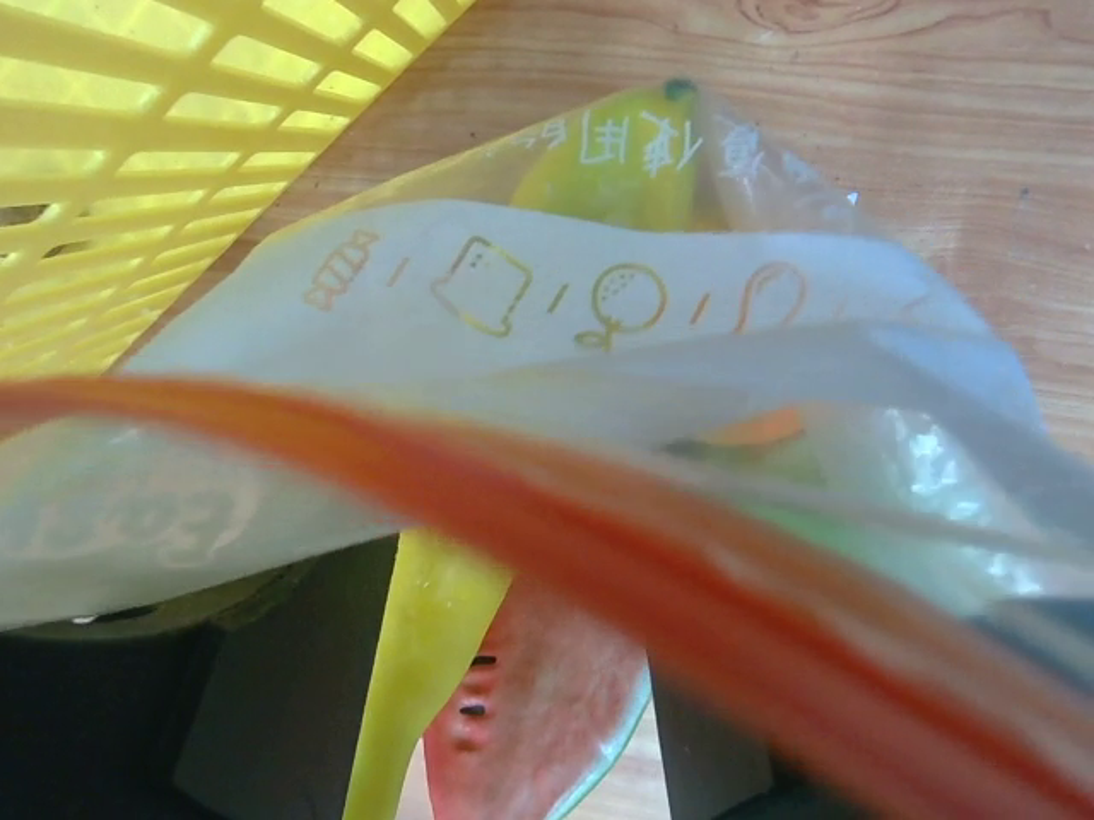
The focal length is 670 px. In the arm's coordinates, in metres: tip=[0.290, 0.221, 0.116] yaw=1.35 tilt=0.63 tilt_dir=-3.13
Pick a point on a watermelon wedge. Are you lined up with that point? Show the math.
Watermelon wedge: pixel (544, 709)
Where the gripper would land if lowered vertically: (567, 390)
Offset right in the image ≈ 0.007 m (measured parallel to the ground, though from here the point appears left of the landing spot)
Offset up in the image ≈ -0.058 m
Image right, in the arm's axes = (cos(yaw), sin(yaw)) = (cos(1.35), sin(1.35)) = (0.219, 0.976)
Image up, in the arm's axes = (-sin(yaw), cos(yaw)) = (-0.976, 0.219)
Move = offset right * image right + offset up * image up = 0.007 * (0.219, 0.976) + (-0.058) * (-0.976, 0.219) = (0.058, -0.006) m
New position = tip + move = (0.290, 0.221) + (0.058, -0.006) = (0.348, 0.215) m
Length of the move = sqrt(0.058^2 + (-0.006)^2) = 0.058 m
Lined up (within 0.02 m)? 0.058 >= 0.02, so no
